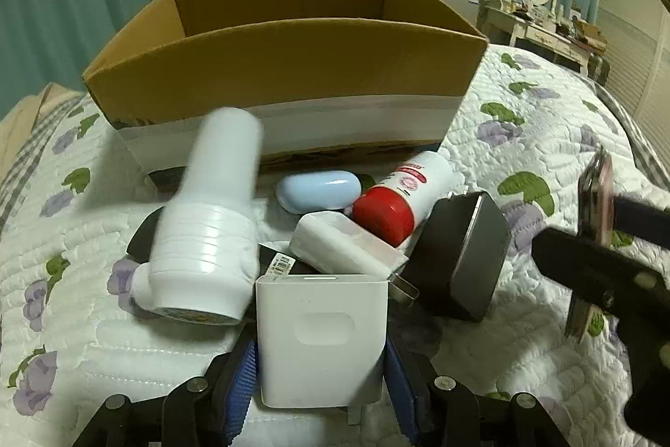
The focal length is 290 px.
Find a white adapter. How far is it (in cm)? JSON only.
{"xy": [339, 246], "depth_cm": 13.3}
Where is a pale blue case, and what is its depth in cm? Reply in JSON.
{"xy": [318, 190], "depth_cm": 15.8}
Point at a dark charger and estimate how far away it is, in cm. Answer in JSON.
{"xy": [465, 255], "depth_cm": 12.6}
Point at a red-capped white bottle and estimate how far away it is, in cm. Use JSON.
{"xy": [400, 199], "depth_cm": 14.8}
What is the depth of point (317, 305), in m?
0.099
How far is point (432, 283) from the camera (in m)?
0.131
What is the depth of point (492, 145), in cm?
20.0
